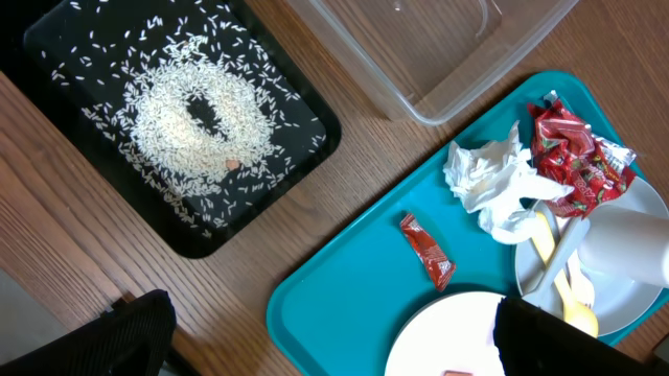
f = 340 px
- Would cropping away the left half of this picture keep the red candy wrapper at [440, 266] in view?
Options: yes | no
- yes
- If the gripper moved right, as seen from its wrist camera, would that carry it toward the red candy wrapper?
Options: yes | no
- yes
